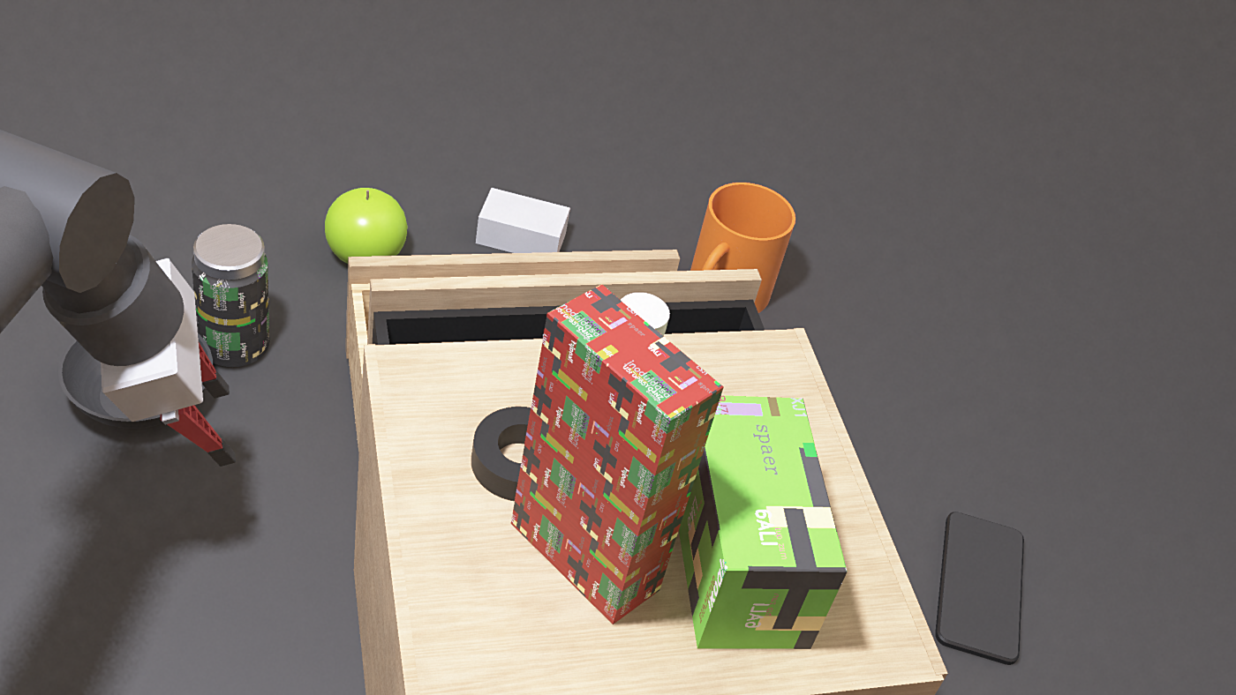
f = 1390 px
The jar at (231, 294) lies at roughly 1.2 metres from the camera.
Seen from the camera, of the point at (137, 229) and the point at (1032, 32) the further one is the point at (1032, 32).
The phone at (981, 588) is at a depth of 1.2 metres.
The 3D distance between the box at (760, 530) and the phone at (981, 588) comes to 0.5 metres.
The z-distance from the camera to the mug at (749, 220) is 1.4 metres.
